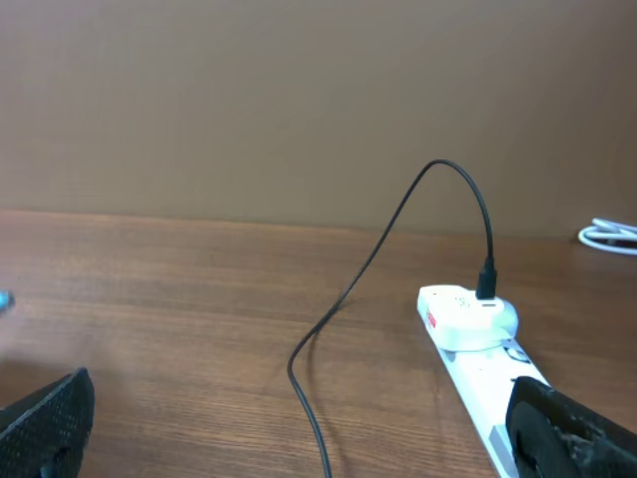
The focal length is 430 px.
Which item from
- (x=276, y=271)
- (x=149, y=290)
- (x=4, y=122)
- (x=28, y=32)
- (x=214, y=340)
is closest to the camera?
(x=214, y=340)

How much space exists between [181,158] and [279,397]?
0.414 m

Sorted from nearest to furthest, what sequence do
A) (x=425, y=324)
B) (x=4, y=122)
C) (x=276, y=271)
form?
(x=425, y=324)
(x=276, y=271)
(x=4, y=122)

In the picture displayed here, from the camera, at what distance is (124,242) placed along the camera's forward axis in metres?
0.583

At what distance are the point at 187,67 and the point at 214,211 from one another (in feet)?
0.689

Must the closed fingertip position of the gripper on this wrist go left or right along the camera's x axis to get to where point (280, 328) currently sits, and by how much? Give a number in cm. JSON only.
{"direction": "left", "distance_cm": 3.3}

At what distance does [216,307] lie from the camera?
45.0 centimetres

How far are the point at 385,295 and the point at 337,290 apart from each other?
5.3 centimetres

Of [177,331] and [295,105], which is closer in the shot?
[177,331]

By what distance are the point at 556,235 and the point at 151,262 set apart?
0.562 metres

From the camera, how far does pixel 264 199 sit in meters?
0.644

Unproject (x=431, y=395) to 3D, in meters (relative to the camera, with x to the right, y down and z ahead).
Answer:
(0.090, 0.125, 0.348)

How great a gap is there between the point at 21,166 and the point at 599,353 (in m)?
0.797

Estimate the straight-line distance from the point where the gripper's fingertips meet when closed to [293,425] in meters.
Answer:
0.244

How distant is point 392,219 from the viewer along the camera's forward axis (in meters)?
0.626

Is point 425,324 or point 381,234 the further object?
point 381,234

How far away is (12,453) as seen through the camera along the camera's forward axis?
67 mm

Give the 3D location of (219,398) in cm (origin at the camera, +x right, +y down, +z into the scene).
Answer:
(-7.8, 12.6, 33.7)

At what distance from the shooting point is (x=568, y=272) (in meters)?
0.534

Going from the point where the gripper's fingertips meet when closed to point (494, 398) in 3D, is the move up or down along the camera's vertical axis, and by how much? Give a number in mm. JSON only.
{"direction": "down", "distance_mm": 80}

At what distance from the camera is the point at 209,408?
1.073 ft

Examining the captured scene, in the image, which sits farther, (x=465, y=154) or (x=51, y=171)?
(x=51, y=171)

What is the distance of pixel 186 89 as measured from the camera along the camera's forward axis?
0.583 meters

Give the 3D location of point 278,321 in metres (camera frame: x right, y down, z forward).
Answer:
(-0.041, 0.083, 0.431)

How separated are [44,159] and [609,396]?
2.505 ft

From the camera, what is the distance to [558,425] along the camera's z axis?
79 millimetres

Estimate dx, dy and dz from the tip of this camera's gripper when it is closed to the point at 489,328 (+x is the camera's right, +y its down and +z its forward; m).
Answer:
(0.141, 0.038, 0.257)
